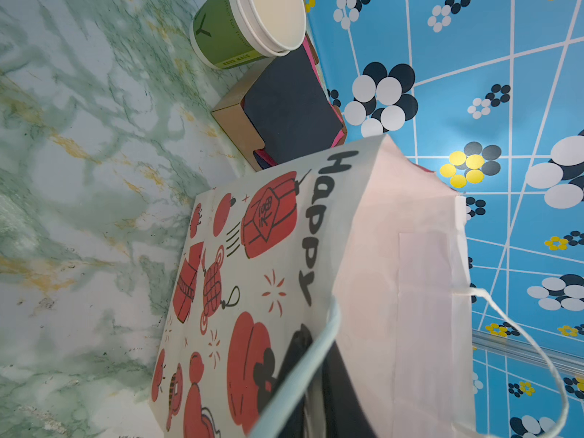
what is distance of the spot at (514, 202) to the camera Maybe 50 centimeters.
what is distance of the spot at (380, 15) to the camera Maybe 44 centimeters.
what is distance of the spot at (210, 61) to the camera Maybe 31 centimeters.
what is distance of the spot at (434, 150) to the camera Maybe 53 centimeters.
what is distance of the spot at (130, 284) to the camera Maybe 28 centimeters.
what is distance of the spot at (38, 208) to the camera Maybe 22 centimeters.
